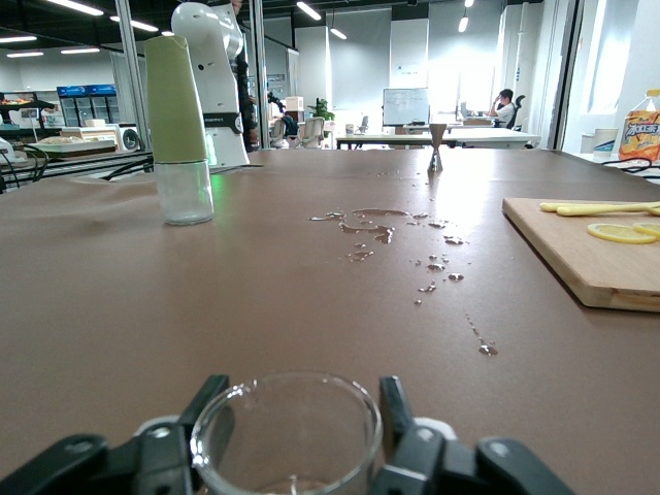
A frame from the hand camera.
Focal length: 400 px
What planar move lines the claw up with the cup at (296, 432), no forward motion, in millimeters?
3 millimetres to the left and 7 millimetres down
